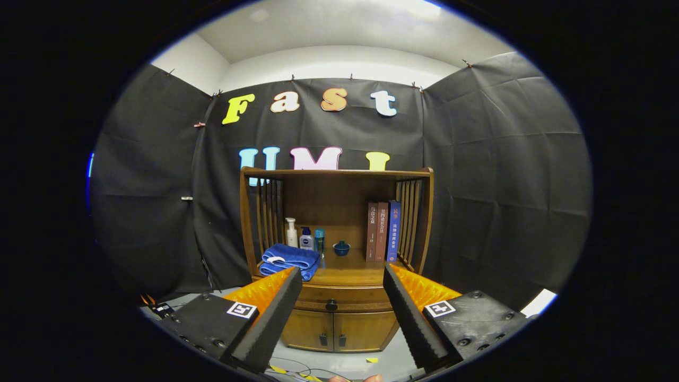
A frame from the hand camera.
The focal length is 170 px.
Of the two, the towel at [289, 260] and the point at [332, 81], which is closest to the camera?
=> the towel at [289, 260]
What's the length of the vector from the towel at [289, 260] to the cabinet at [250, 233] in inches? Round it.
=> approx. 6 inches
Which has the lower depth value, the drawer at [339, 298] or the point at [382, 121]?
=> the drawer at [339, 298]
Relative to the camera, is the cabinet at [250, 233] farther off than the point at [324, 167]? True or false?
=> false
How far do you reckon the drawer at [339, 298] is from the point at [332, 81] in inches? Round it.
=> approx. 61 inches
